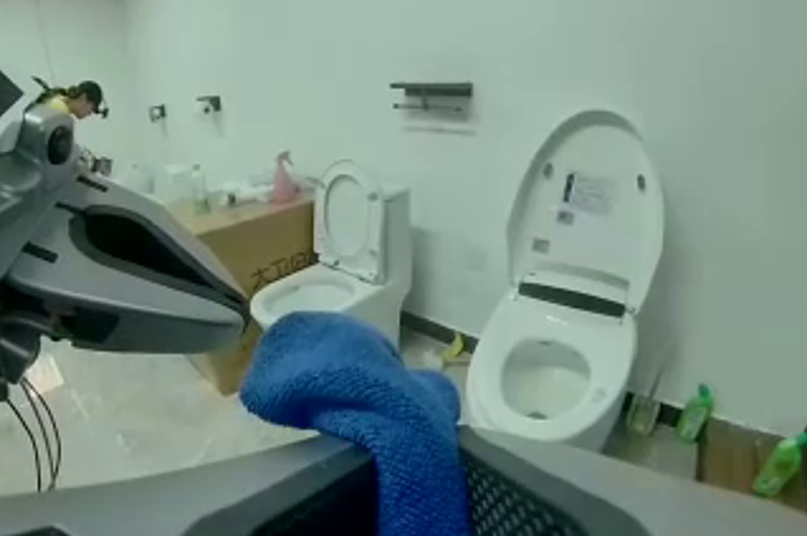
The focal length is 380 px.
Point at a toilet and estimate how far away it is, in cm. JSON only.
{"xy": [555, 345], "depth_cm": 100.9}
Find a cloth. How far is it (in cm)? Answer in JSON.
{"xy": [393, 469], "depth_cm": 8.4}
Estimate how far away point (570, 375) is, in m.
1.058
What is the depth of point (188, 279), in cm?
17.1
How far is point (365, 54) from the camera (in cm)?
150.5
